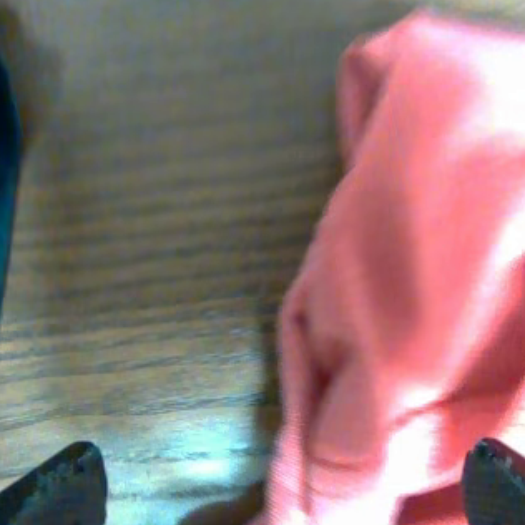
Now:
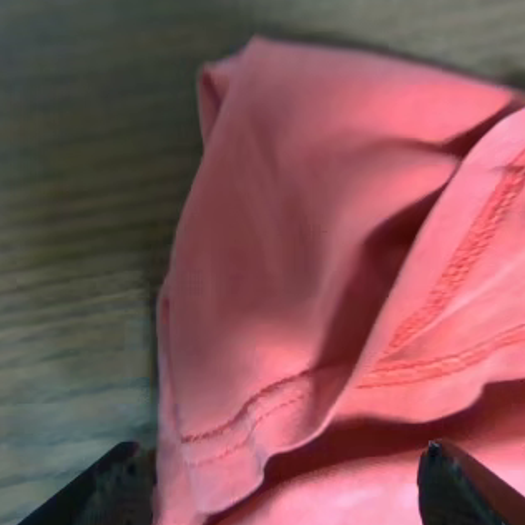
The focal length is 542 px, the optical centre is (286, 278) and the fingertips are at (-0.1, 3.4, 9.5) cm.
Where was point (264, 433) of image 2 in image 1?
[395, 467]
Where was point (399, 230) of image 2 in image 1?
out of view
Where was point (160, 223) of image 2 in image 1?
[279, 222]
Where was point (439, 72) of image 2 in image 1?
out of view
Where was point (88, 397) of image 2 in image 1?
[186, 412]
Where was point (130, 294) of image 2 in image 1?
[241, 300]
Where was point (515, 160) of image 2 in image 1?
out of view
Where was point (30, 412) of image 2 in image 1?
[121, 424]
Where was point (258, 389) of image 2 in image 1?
[395, 415]
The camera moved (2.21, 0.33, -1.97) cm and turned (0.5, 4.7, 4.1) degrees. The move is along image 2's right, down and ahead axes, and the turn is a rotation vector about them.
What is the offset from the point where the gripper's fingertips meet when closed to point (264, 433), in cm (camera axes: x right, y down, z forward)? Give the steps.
Match in image 1: (395, 467)
Lens distortion: small
Without the rotation = (395, 467) rotated by (-0.5, -4.7, -4.1) degrees = (363, 463)
Disparity in x = 363 - 264 = 99 px
Pixels from centre = 363 - 286 = 77 px
Depth = (focal length * move right - pixels from centre * move ahead) / disparity = (542 * 2.21 - 77 * (-1.97)) / 99 = (1197.82 - (-151.69)) / 99 = 1349.51 / 99 = 13.6 cm
Right of the camera = (x - centre x) * depth / focal length = (264 - 286) * 13.6 / 542 = -0.6 cm
Down from the camera = (y - centre y) * depth / focal length = (433 - 278) * 13.6 / 542 = 3.9 cm
From the fingertips = (right, down, depth) - fingertips = (-0.6, 3.9, 13.6) - (-0.1, 3.4, 9.5) = (-0.5, 0.5, 4.1) cm
Between the fingers? no
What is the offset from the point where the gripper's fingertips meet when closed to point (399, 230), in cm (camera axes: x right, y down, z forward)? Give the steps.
Match in image 1: out of view, so can't triangulate
Depth by eye: about 14.5 cm
Right of the camera = (x - centre x) * depth / focal length = (399 - 286) * 14.5 / 542 = 3.0 cm
Down from the camera = (y - centre y) * depth / focal length = (230 - 278) * 14.5 / 542 = -1.3 cm
From the fingertips = (right, down, depth) - fingertips = (3.0, -1.3, 14.5) - (-0.1, 3.4, 9.5) = (3.1, -4.7, 5.0) cm
Between the fingers? no
